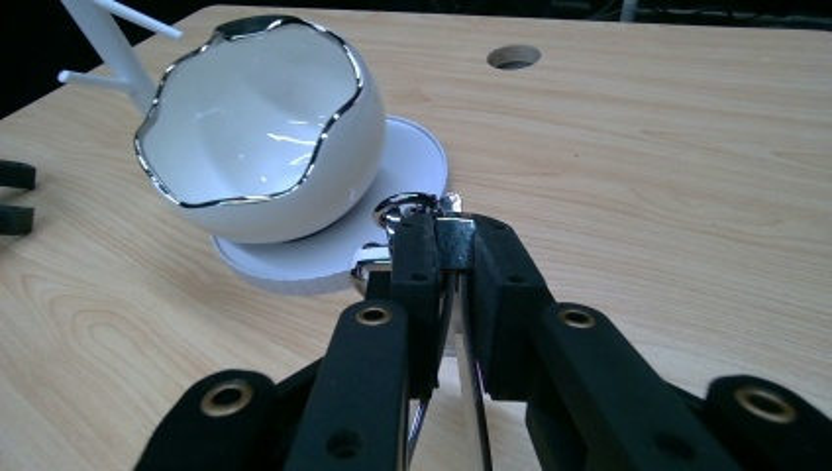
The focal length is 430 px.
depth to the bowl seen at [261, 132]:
0.30 metres.
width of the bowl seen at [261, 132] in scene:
0.12 metres.
